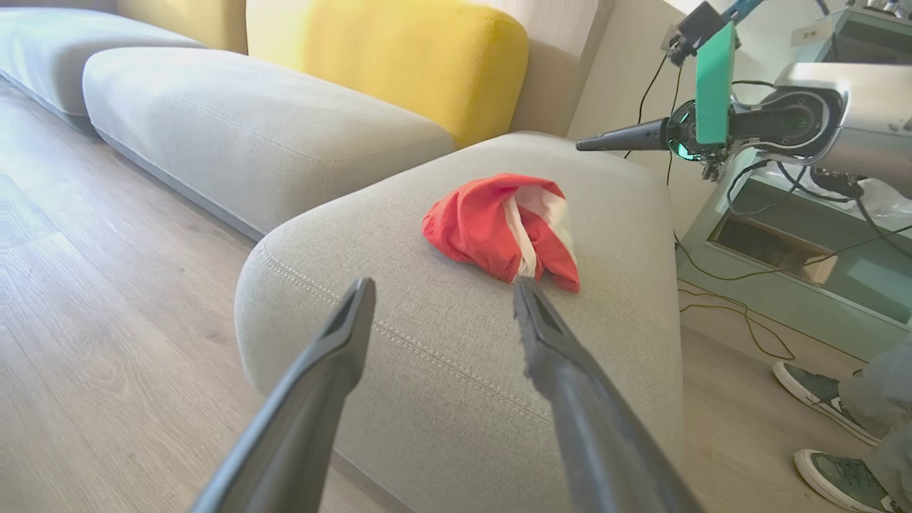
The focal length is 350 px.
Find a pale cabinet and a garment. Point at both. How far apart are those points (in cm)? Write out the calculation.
Pale cabinet: pixel (760, 282), depth ≈ 116.2 cm
Garment: pixel (491, 228), depth ≈ 37.7 cm
Gap in the image plane ≈ 102.4 cm
Depth gap = 116.2 − 37.7 = 78.5 cm
Straight-line distance = √(gap in the image plane² + depth gap²) = √(102.4² + 78.5²) = 129.0 cm
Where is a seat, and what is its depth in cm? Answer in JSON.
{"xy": [356, 235], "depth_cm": 44.1}
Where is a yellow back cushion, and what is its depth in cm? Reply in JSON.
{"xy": [399, 57], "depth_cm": 111.5}
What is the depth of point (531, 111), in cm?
127.3
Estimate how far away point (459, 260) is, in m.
0.405
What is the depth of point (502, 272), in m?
0.389
